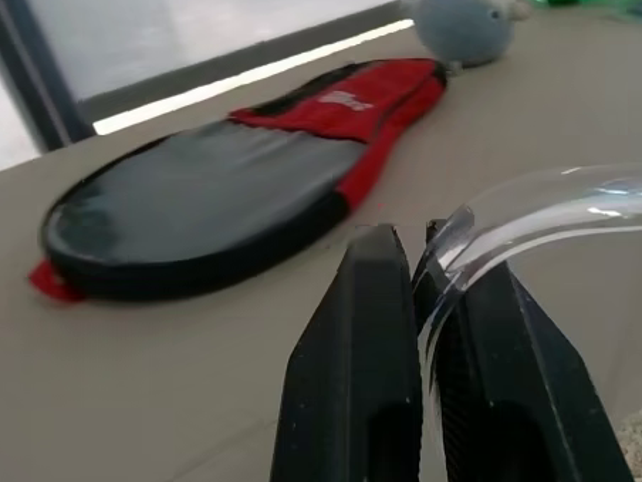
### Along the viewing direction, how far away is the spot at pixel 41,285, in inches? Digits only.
10.5

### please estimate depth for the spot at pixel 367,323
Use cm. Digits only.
6.9

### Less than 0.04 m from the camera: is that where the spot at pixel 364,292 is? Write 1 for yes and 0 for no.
0

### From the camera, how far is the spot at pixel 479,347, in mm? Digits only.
66

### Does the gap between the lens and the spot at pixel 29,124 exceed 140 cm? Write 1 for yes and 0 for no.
0

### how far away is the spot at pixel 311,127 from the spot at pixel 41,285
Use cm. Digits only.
16.5

